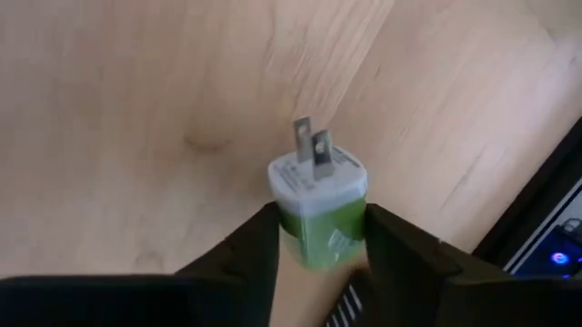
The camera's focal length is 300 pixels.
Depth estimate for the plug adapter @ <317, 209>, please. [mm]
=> About 88 millimeters.
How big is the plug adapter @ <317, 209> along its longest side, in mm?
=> About 50 millimeters.
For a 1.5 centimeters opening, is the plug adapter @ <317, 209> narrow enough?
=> No
